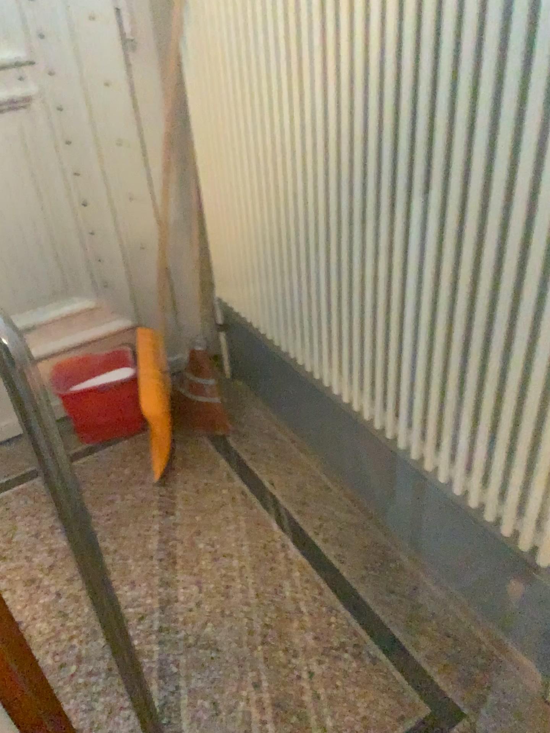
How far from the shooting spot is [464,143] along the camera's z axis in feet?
3.04

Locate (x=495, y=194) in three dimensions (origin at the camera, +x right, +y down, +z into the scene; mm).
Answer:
(301, -222, 829)

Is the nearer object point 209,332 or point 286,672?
point 286,672

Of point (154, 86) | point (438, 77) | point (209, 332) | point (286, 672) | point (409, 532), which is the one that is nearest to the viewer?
point (438, 77)

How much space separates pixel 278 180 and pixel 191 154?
59 cm

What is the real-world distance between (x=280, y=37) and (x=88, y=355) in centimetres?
132

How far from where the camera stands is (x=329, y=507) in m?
1.95

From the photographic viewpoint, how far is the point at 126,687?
82 centimetres

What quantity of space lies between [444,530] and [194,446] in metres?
1.41

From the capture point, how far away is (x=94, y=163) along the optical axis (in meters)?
2.08

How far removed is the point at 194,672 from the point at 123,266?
1.47 meters

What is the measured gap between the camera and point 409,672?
1.47m

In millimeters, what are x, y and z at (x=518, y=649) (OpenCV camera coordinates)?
(484, 577, 1211)

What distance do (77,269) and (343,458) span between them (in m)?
1.18

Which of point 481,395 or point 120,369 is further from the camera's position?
point 120,369

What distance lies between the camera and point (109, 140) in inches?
81.5

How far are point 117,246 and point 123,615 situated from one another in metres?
1.30

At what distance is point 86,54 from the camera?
193 centimetres

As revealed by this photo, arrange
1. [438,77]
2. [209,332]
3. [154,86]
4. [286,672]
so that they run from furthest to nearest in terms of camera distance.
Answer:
[209,332] > [154,86] > [286,672] > [438,77]

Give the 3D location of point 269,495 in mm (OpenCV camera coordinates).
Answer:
(-15, 451, 2018)

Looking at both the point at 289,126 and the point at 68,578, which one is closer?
the point at 289,126

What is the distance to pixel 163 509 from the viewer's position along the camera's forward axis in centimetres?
199

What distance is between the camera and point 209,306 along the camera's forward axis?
248 centimetres
